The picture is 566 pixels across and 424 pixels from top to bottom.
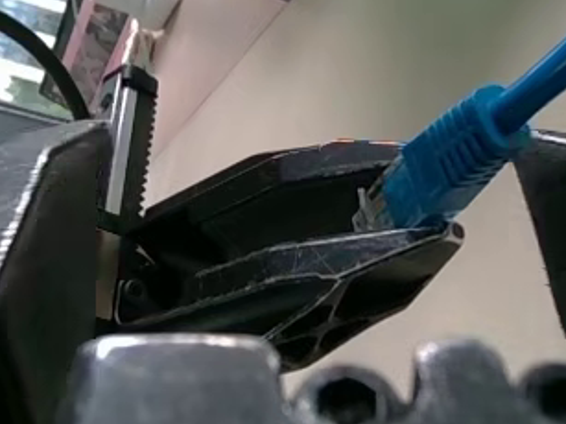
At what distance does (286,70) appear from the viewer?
409 millimetres

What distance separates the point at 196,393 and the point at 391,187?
2.39 inches

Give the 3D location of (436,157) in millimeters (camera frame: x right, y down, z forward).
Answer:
(20, -7, 97)

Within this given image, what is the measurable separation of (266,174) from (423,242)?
0.132ft

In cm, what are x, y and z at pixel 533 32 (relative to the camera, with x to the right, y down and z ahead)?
(7.9, -5.6, 22.5)

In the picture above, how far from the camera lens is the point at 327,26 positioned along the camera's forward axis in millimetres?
370

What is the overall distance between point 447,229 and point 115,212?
77 mm

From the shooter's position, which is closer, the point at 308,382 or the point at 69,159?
the point at 308,382

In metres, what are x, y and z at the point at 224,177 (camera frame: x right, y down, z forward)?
(-0.012, -0.007, 0.144)

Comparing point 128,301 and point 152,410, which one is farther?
point 128,301

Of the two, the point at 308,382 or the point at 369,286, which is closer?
the point at 308,382

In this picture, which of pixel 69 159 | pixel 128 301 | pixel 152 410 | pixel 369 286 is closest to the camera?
pixel 152 410

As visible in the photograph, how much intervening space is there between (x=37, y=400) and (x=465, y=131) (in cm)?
5.8

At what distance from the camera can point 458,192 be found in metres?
0.097

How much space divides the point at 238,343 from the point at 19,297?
21 millimetres

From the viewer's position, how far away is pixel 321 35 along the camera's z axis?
0.373 m

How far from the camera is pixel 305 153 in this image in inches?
5.02

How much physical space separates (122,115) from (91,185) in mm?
75

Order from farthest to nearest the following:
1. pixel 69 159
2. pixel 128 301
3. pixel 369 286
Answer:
pixel 128 301
pixel 369 286
pixel 69 159

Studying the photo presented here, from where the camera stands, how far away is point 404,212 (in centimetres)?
10.4

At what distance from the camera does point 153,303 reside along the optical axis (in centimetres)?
14.8

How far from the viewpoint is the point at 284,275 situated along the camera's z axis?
0.115m

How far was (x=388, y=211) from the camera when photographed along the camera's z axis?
0.107 meters
